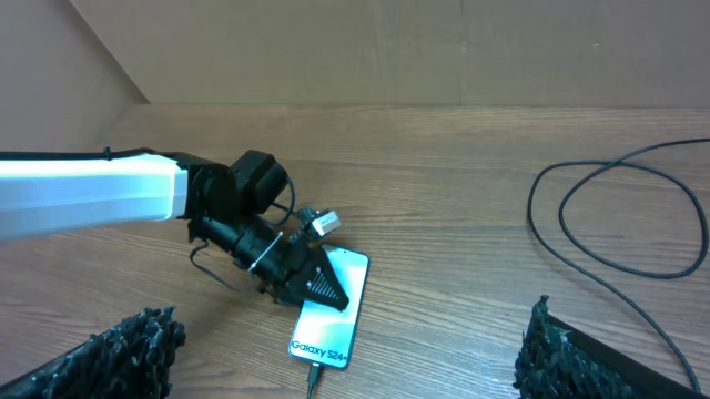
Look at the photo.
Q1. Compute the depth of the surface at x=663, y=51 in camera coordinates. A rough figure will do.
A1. ~51 centimeters

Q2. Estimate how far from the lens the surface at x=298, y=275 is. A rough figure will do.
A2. ~43 centimeters

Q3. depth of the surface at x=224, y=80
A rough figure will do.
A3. ~82 centimeters

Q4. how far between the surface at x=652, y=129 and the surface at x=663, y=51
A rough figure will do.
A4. ~11 centimeters

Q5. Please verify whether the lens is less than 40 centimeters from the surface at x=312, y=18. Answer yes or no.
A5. No

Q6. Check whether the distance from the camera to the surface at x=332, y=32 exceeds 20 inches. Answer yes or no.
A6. Yes

